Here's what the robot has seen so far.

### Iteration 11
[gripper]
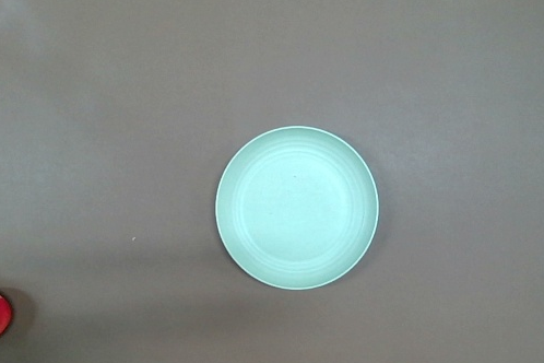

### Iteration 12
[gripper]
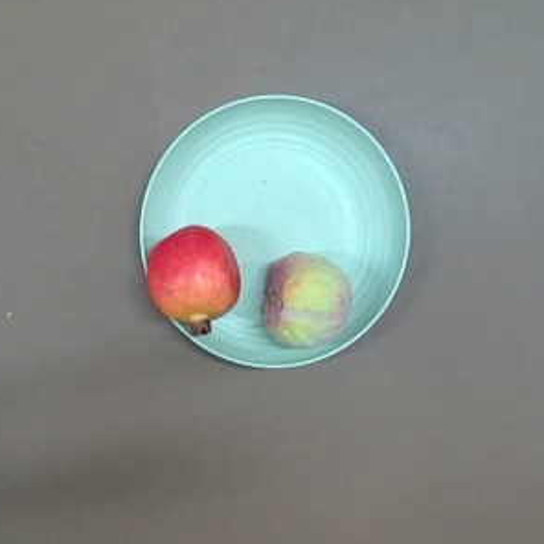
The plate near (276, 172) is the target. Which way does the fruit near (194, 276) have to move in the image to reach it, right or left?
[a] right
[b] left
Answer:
[a] right
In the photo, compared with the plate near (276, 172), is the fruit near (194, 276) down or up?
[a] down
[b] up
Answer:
[a] down
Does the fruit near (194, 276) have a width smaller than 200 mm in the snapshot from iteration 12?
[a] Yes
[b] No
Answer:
[a] Yes
